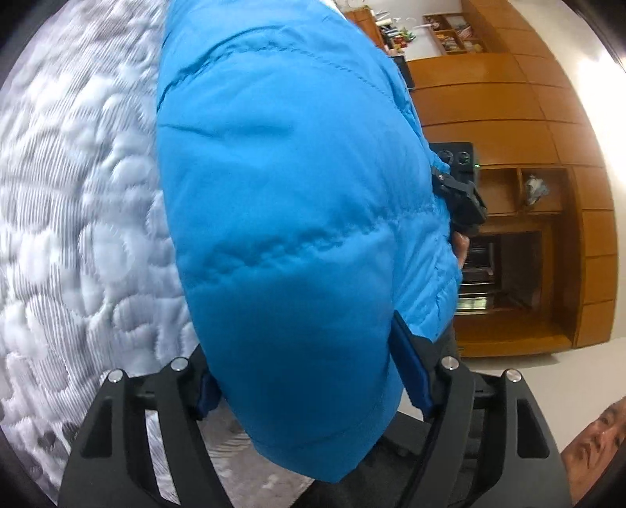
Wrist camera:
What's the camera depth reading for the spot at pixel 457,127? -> 1.29 m
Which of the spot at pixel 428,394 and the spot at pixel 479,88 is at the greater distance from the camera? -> The spot at pixel 479,88
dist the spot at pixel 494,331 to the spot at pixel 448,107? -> 1.67 m
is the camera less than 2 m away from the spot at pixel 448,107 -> Yep
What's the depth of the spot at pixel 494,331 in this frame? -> 1.33 m
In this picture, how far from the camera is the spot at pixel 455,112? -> 1.29 m
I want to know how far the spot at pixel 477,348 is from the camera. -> 1.17 m
